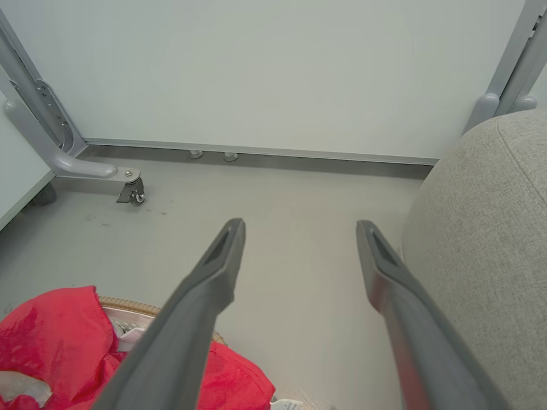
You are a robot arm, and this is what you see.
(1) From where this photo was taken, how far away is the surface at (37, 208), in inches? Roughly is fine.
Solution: 28 inches
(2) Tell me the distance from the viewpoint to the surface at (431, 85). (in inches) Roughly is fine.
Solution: 20 inches
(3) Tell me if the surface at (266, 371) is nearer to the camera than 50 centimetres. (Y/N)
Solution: Y
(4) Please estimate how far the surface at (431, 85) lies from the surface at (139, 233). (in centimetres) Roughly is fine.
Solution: 67 centimetres
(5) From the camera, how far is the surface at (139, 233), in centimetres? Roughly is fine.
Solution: 63 centimetres
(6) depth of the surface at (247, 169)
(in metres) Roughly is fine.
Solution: 0.75 metres
